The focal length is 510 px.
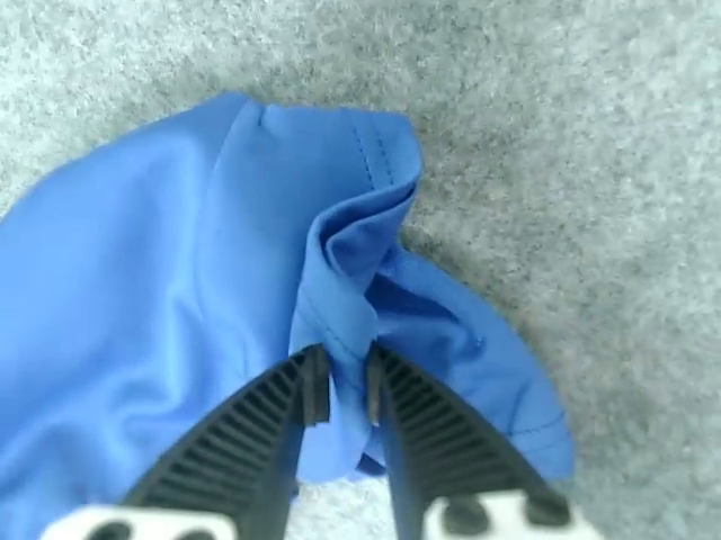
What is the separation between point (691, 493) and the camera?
18.0cm

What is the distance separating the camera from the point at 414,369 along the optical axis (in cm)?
12.2

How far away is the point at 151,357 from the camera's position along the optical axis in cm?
17.8

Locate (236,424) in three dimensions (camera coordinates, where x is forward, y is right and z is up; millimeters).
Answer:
(101, -24, -30)

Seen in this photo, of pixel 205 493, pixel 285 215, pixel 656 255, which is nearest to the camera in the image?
pixel 205 493

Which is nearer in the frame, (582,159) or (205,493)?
(205,493)

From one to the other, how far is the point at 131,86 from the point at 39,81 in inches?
1.34

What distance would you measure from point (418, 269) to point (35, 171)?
14.4 cm

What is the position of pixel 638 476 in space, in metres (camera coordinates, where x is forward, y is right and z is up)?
(0.183, 0.100, -0.074)

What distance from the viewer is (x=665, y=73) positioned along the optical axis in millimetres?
160

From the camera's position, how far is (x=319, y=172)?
0.155m

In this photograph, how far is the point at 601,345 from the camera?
0.181 m

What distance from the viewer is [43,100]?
0.180 m

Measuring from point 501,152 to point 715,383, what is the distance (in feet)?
0.367

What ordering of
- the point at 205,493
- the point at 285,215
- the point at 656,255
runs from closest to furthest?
the point at 205,493 < the point at 285,215 < the point at 656,255

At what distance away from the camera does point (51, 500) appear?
7.59 inches

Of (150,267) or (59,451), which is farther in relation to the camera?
(59,451)

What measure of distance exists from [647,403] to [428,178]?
0.369 ft

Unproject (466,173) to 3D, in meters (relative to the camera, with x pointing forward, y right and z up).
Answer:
(0.173, 0.037, 0.033)

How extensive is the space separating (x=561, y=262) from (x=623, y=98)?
0.056 metres

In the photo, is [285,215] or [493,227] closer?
[285,215]

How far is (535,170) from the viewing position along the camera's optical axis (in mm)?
170

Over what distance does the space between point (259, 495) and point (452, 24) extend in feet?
0.483
